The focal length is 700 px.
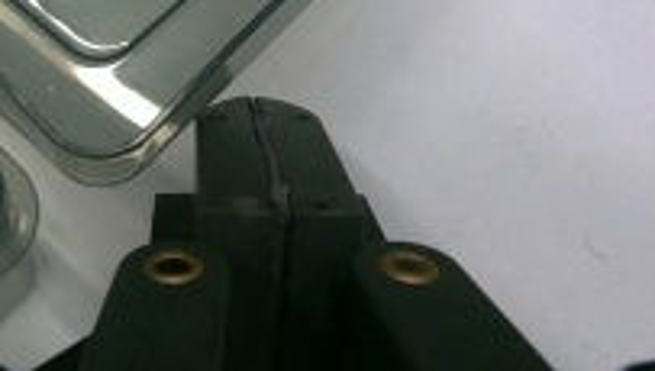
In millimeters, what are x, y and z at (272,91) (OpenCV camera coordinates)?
(-10, -16, 122)

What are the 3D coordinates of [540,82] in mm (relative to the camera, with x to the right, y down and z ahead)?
(38, -19, 135)

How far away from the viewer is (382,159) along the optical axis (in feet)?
0.403

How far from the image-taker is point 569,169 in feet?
0.428

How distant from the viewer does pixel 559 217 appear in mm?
127

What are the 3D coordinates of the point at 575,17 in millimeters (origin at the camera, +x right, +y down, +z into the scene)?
(46, -32, 142)

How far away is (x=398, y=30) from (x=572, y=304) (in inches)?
2.13

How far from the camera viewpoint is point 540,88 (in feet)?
0.442

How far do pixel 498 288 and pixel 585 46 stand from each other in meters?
0.051

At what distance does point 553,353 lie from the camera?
119 millimetres

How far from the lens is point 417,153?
12.5 centimetres

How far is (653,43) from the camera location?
144 mm

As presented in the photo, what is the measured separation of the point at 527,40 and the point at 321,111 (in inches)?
1.69

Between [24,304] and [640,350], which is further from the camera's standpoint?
[640,350]

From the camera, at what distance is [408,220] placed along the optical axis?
0.120m

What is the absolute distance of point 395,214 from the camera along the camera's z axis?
0.120 m

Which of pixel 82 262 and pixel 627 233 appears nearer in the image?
pixel 82 262

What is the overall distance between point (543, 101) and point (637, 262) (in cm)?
3.0

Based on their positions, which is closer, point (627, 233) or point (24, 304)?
point (24, 304)

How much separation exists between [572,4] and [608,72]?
15mm

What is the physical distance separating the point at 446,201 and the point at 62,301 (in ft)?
0.211
